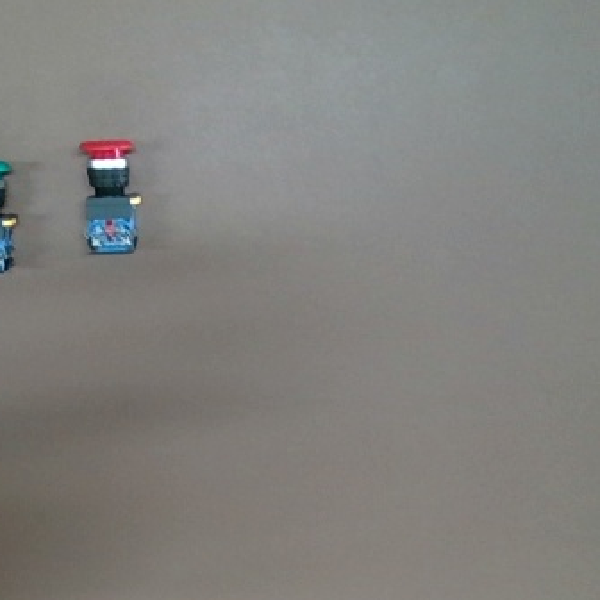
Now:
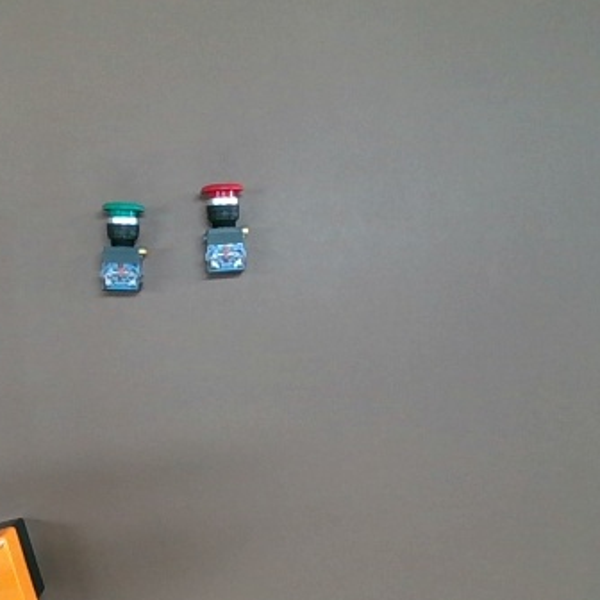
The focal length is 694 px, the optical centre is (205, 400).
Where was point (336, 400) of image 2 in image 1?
[244, 401]
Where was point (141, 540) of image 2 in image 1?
[24, 542]
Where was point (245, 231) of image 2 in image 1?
[136, 201]
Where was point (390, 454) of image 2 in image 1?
[304, 461]
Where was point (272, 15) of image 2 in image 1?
out of view
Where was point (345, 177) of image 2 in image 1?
[265, 132]
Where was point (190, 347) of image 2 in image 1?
[73, 335]
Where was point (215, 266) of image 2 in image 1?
[97, 246]
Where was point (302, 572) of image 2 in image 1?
[202, 579]
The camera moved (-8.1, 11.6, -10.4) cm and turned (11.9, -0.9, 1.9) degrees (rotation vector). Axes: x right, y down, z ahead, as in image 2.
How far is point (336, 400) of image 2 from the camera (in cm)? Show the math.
Match in image 1: (244, 401)
Lens distortion: small
Without the rotation = (244, 401) rotated by (-11.9, 0.9, -1.9) degrees = (258, 546)
Disparity in y = 546 − 400 = 146 px
Pixels from centre = 546 − 400 = 146 px
Depth = (focal length × move down − pixels from centre × move ahead) / disparity = (694 × 11.6 − 146 × (-10.4)) / 146 = (8050.4 − (-1518.4)) / 146 = 9568.8 / 146 = 65.5 cm
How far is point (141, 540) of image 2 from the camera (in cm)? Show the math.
Match in image 1: (24, 542)
Lens distortion: small
Without the rotation = (24, 542) rotated by (-11.9, 0.9, -1.9) degrees = (31, 707)
Disparity in y = 707 − 540 = 167 px
Pixels from centre = 707 − 400 = 307 px
Depth = (focal length × move down − pixels from centre × move ahead) / disparity = (694 × 11.6 − 307 × (-10.4)) / 167 = (8050.4 − (-3192.8)) / 167 = 11243.2 / 167 = 67.3 cm
